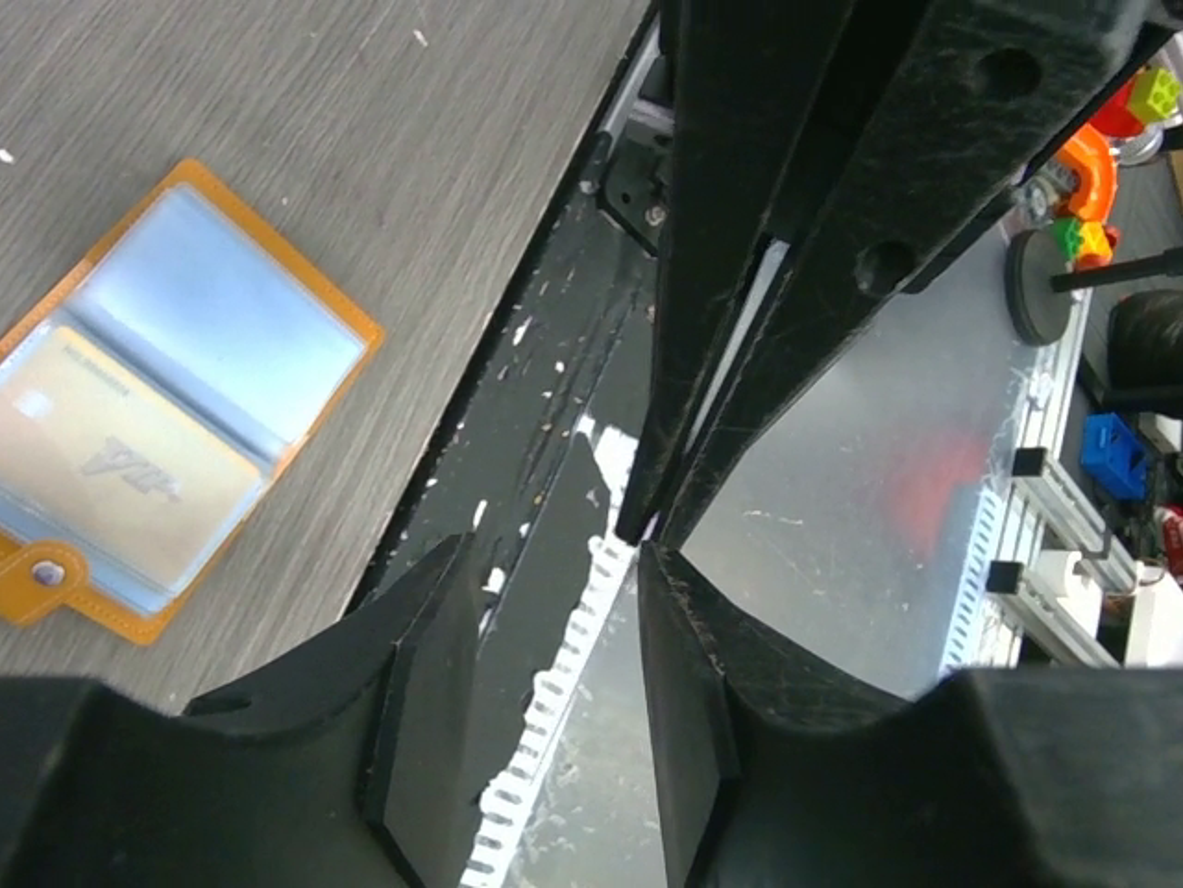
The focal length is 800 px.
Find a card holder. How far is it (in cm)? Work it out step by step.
Location: (98, 452)
Endpoints: (26, 316), (238, 528)
Size in the image = √((238 - 26)² + (528 - 316)²) = 300 px
Real size ≈ 10.3 cm
Distance = focal length × real size / size in the image = 800 × 10.3 / 300 = 27.5 cm
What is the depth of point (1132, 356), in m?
2.937
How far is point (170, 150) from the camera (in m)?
0.309
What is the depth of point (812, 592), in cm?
53.9
